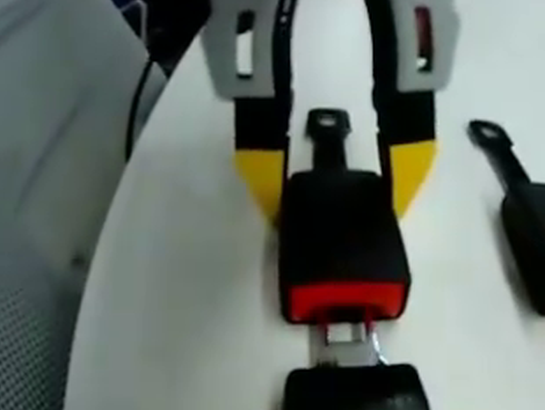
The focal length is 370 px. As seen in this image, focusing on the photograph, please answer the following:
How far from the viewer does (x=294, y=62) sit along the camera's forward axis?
0.319 metres

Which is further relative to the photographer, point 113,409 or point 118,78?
point 118,78

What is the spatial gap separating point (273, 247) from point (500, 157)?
5.99 inches

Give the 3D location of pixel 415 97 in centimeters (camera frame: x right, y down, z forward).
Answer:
(5.4, -4.4, 13.4)

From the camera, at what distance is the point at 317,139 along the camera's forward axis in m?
0.224

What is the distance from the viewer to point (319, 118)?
24.1cm

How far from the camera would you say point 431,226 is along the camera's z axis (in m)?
0.176

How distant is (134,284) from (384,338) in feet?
0.389

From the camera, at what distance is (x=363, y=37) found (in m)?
0.360

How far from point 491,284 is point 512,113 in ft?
0.587

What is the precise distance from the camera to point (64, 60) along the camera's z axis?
225 mm

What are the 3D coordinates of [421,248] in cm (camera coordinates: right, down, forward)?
(7.0, 2.0, 16.7)

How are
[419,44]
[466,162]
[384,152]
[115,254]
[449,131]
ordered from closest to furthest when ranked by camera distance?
[419,44], [384,152], [115,254], [466,162], [449,131]

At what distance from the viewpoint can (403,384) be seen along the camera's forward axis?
105 millimetres

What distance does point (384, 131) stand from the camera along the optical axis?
144 millimetres

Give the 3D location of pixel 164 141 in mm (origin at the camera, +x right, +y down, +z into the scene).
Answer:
(-75, -45, 249)

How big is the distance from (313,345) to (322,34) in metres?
0.333

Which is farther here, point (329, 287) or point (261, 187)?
point (261, 187)

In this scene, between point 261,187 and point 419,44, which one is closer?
point 419,44

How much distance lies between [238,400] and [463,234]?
0.133 meters

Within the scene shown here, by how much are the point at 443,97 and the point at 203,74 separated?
20.4 cm

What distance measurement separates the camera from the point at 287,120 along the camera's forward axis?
14.9 cm

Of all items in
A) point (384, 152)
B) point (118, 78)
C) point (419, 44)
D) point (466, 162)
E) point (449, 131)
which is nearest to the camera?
point (419, 44)
